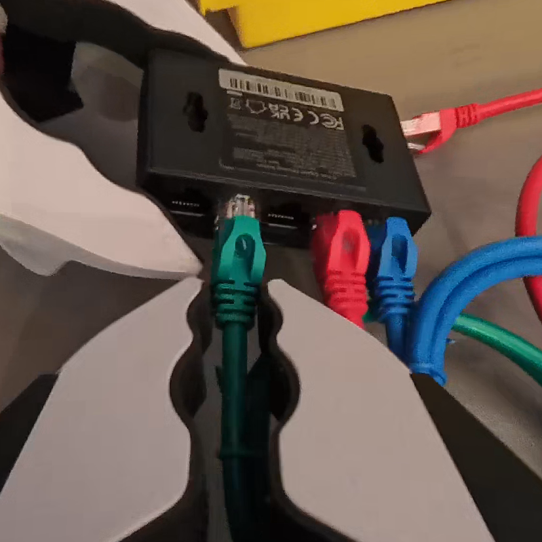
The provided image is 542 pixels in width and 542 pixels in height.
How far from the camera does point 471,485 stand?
7.4 cm

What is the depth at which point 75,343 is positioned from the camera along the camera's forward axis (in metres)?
0.19

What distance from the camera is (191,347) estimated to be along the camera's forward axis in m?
0.10

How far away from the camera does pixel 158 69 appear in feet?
0.51

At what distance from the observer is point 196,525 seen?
0.230ft

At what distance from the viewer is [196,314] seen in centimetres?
11.4

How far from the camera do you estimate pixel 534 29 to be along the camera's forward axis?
0.896 feet

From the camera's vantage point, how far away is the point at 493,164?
0.23 m
